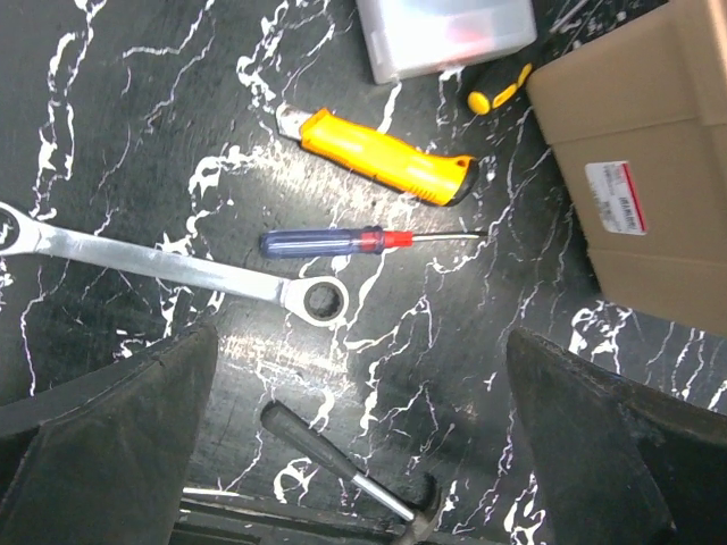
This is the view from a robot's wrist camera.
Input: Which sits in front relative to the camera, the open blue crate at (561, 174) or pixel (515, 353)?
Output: I can't see the open blue crate here.
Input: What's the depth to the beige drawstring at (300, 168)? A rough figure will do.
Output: I don't see the beige drawstring anywhere in the frame.
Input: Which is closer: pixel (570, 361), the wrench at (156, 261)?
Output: pixel (570, 361)
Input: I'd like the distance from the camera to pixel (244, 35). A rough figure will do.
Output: approximately 314 mm
